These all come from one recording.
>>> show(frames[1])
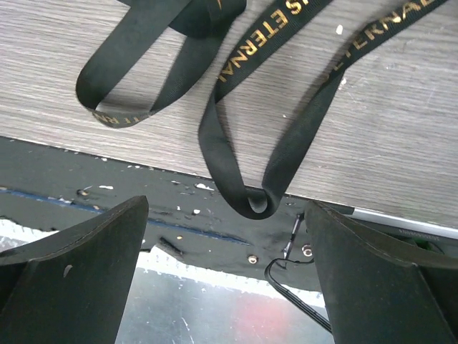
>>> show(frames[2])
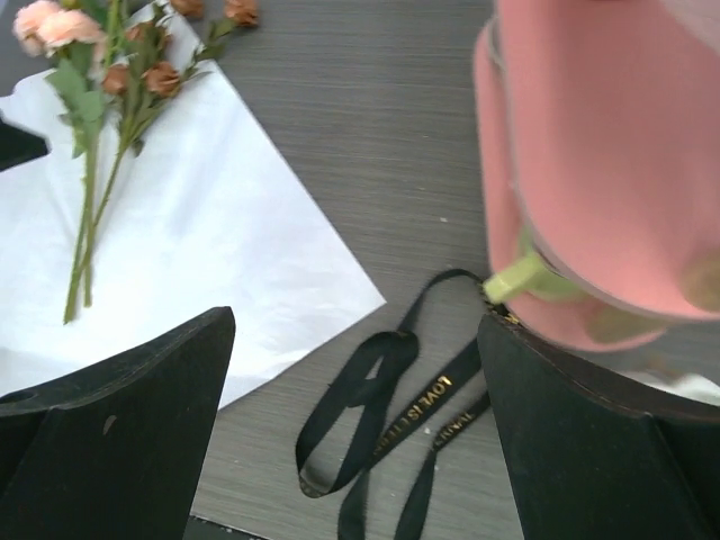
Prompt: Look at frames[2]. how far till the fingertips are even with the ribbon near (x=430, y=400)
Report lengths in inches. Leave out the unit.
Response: 3.5

